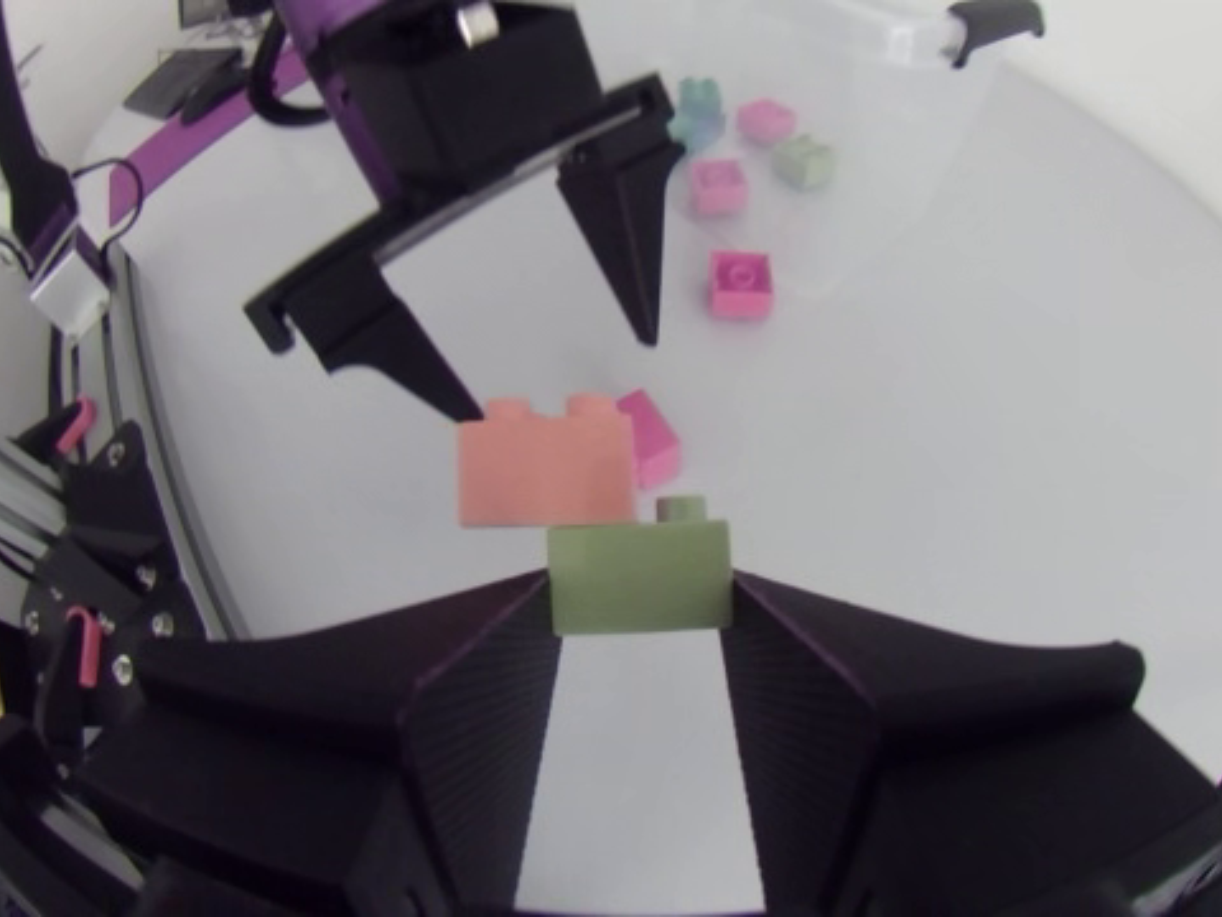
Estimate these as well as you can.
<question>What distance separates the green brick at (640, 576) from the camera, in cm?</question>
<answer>9.8</answer>
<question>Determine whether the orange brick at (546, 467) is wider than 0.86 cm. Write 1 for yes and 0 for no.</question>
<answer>1</answer>
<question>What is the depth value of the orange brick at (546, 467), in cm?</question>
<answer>10.3</answer>
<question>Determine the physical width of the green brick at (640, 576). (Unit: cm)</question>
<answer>1.9</answer>
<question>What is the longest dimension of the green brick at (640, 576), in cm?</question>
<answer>3.1</answer>
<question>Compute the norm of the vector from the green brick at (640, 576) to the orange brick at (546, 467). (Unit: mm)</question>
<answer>26</answer>
